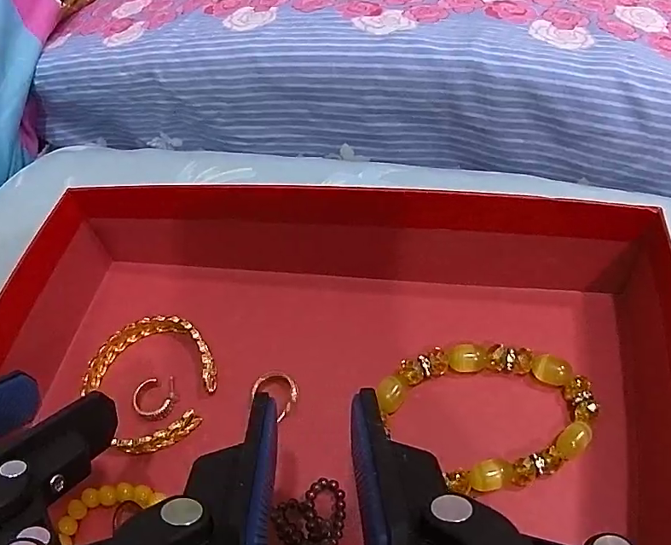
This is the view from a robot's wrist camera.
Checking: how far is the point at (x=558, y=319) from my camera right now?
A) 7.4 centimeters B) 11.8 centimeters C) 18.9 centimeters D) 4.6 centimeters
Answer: C
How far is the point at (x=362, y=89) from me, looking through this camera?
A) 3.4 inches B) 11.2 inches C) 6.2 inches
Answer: B
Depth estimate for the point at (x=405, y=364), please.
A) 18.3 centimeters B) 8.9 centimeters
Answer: A
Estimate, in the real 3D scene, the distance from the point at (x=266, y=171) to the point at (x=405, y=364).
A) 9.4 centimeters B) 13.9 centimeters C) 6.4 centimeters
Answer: B
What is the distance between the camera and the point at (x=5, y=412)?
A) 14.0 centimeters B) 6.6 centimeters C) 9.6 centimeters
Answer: A
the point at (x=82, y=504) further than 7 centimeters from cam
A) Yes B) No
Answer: A
